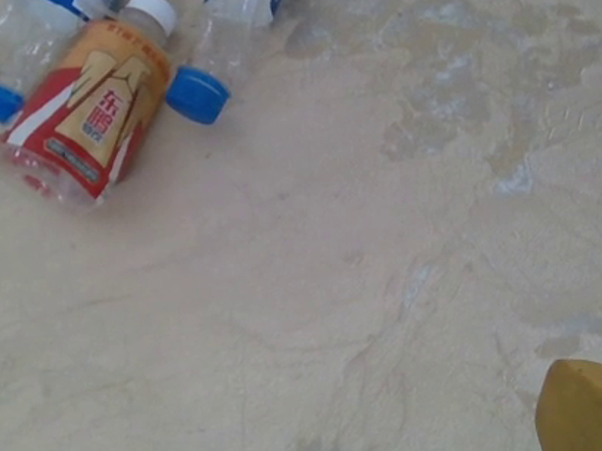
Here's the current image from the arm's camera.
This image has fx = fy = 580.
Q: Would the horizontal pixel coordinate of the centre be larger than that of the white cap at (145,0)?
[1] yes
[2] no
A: 1
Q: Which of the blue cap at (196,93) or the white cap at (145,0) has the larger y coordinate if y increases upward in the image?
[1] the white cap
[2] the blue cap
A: 1
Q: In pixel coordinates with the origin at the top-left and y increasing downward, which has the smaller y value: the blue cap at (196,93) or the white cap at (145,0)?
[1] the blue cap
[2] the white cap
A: 2
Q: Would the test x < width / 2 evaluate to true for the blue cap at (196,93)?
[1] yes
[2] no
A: 1
